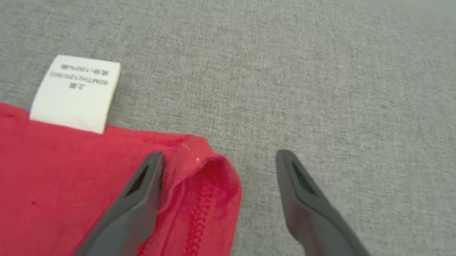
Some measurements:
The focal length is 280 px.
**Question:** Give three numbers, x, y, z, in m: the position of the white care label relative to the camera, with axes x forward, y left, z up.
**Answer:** 0.109, 0.053, 0.018

